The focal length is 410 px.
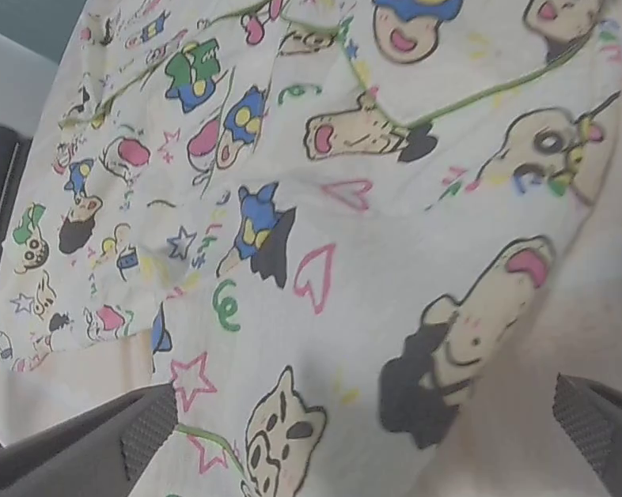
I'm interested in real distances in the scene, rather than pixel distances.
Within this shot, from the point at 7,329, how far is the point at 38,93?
1.938 m

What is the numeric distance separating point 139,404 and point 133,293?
0.177 meters

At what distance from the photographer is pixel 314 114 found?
0.175m

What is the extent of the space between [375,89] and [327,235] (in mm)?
67

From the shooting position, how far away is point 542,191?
0.103m

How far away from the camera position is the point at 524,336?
0.118m

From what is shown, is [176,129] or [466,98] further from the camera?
[176,129]

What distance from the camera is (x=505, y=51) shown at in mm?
123

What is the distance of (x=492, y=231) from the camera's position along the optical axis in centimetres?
10.7

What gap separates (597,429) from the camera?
0.228 ft

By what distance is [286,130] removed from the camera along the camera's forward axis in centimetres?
18.0

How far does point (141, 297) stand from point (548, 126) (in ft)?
0.765

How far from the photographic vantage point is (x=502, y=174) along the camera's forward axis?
11.2 centimetres

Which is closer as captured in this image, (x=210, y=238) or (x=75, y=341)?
(x=210, y=238)

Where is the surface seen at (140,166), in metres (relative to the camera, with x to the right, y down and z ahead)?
(-0.121, -0.055, 0.277)

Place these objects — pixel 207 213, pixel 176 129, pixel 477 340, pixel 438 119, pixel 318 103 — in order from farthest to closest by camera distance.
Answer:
pixel 176 129, pixel 207 213, pixel 318 103, pixel 438 119, pixel 477 340

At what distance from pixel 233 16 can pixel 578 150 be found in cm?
25.8

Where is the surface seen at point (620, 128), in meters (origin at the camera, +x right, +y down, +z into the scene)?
(0.101, -0.037, 0.108)

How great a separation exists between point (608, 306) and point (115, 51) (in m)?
0.489

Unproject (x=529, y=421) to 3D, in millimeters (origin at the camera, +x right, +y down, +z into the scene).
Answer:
(65, 55, 112)

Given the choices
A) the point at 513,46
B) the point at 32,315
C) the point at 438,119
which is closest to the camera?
the point at 513,46

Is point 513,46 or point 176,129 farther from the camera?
point 176,129

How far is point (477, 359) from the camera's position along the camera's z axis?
0.321ft
